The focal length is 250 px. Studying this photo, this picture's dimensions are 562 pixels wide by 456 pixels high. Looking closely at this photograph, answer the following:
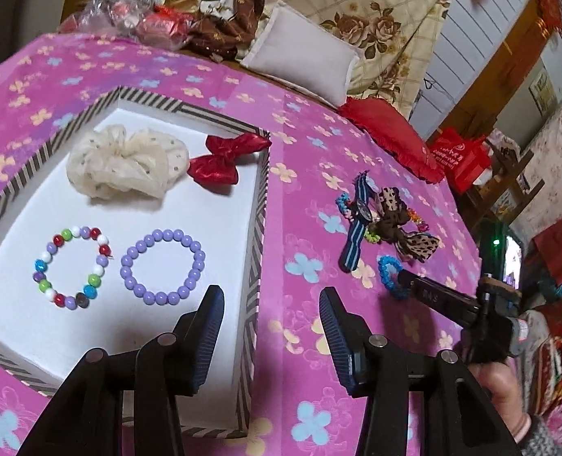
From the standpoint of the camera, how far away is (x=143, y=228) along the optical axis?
0.192 meters

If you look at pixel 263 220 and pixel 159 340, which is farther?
pixel 263 220

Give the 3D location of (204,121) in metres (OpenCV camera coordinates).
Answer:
(-0.100, -0.142, 0.300)

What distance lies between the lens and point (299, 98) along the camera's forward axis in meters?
0.617

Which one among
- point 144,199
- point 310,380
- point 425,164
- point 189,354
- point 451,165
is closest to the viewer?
point 189,354

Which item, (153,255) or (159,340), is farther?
(153,255)

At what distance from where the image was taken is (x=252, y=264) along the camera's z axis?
0.195 meters

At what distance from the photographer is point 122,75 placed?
33.6 centimetres

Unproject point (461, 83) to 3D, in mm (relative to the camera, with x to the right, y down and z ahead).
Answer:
(1009, -801, 950)

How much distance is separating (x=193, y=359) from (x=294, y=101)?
630mm

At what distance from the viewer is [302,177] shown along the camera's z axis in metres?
0.359

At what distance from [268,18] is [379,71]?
0.502m

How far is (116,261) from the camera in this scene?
0.535 feet

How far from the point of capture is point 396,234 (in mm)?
345

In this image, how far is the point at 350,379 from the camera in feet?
0.225

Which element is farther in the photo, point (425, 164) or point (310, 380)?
point (425, 164)

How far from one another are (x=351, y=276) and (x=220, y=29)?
844 millimetres

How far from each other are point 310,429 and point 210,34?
942 mm

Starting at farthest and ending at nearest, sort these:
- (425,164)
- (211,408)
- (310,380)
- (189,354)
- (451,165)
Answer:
1. (451,165)
2. (425,164)
3. (310,380)
4. (211,408)
5. (189,354)

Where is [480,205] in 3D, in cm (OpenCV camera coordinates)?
(104.1, -12.5, 100.1)

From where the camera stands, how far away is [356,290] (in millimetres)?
267

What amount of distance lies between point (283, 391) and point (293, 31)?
3.393ft

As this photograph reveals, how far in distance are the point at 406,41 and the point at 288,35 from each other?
0.495 meters
